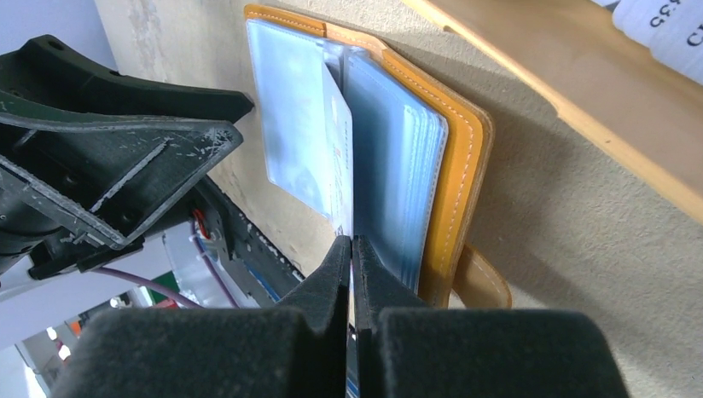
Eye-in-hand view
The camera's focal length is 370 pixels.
How far does the spot at <254, 372> lie from the point of view of this shot? -> 0.031m.
Compare the depth of the spot at <195, 272> and the spot at <440, 179>; which is closer to the camera? -> The spot at <440, 179>.
How far off is the spot at <51, 55> from whoever took this picture? -> 0.206m.
What's the distance to the spot at <309, 235> from the camera position? -> 0.250m.
